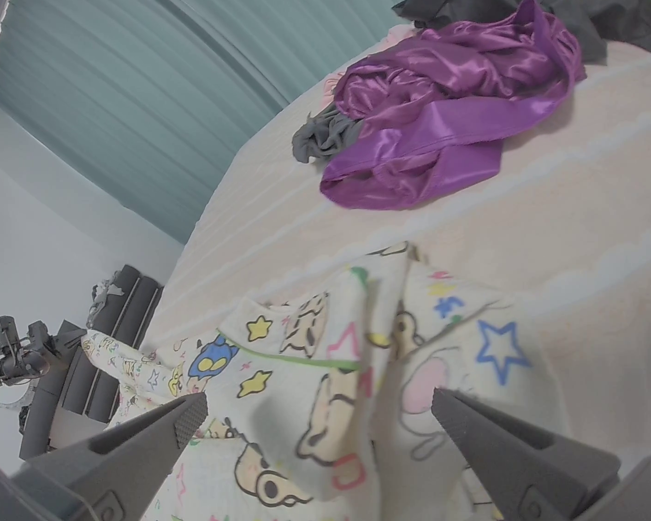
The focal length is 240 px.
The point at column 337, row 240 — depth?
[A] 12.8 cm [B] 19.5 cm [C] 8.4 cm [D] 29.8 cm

[B] 19.5 cm

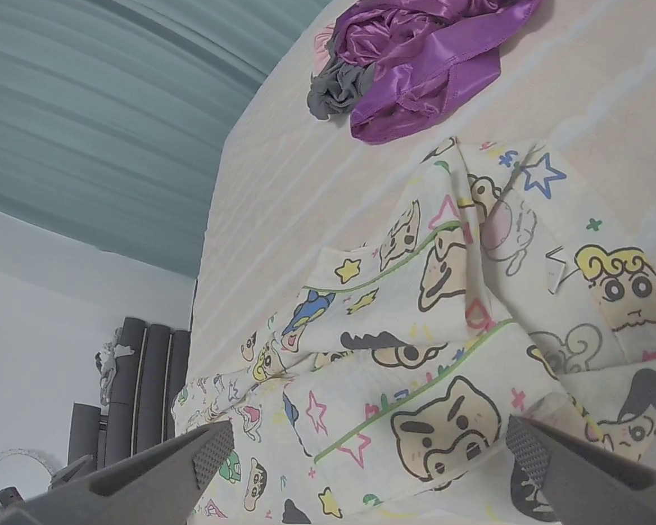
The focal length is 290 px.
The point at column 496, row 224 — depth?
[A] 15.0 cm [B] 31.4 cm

[A] 15.0 cm

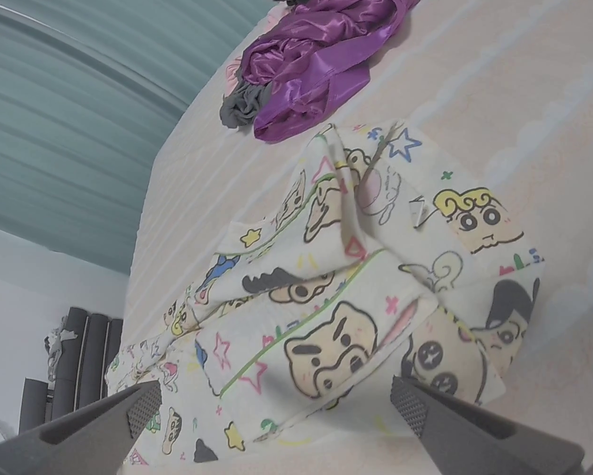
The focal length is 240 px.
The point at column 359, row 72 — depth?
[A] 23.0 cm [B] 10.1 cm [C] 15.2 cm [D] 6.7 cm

[A] 23.0 cm

